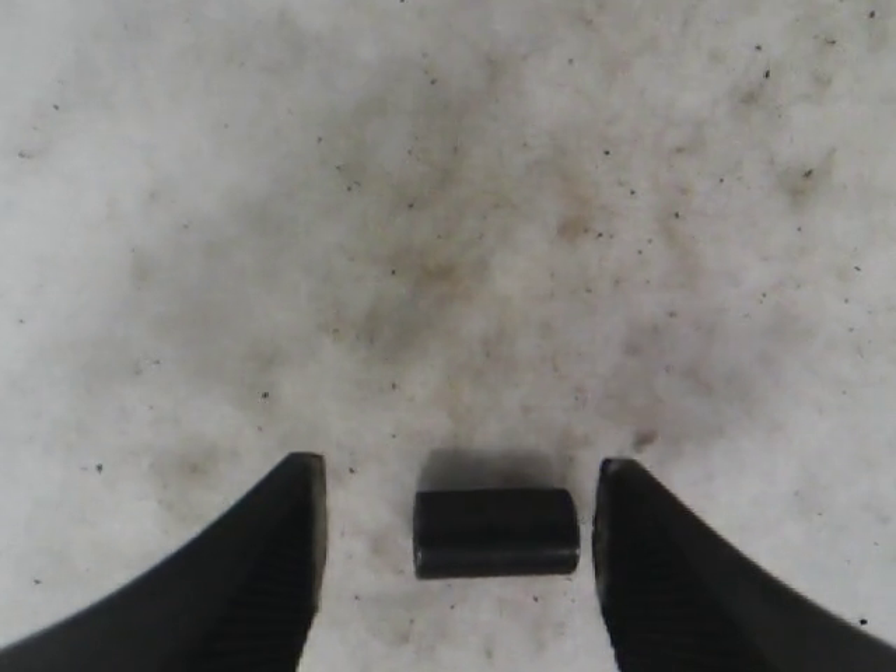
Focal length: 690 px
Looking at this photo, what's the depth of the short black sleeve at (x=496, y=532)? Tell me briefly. The range from the camera to the short black sleeve at (x=496, y=532) is 14.3 cm.
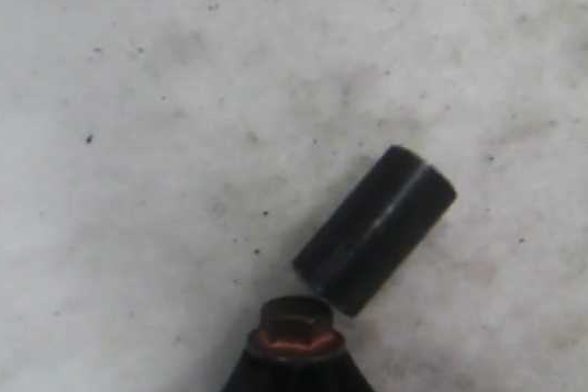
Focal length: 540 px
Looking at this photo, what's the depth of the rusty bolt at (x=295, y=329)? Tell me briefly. The range from the camera to the rusty bolt at (x=295, y=329) is 10.5 cm.
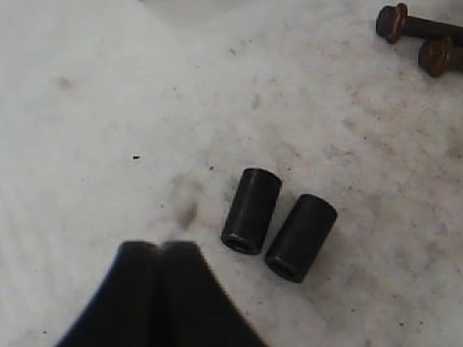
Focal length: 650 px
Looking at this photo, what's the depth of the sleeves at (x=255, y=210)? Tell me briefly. The range from the camera to the sleeves at (x=255, y=210) is 27.4 cm.
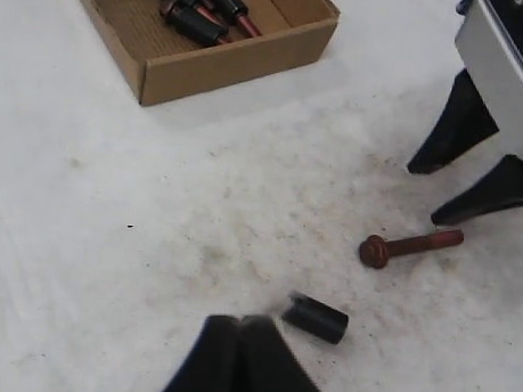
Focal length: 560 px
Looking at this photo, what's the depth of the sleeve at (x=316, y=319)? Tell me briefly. The range from the camera to the sleeve at (x=316, y=319) is 30.3 cm.
